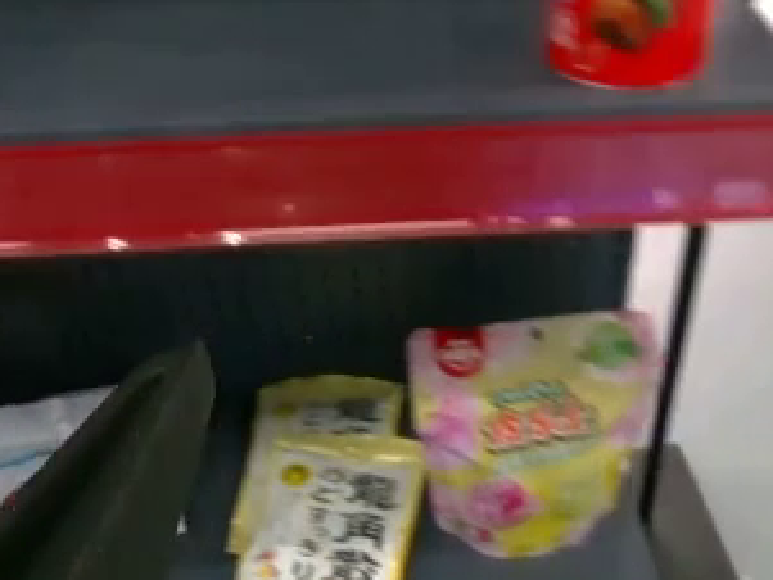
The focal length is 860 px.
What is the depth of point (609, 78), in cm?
33.7
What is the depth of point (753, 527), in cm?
136.4
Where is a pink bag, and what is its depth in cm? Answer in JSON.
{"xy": [532, 429], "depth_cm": 62.3}
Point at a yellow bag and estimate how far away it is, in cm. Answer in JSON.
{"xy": [324, 540], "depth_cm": 68.2}
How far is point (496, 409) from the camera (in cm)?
61.1
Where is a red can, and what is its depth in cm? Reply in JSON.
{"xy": [627, 6], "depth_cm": 31.7}
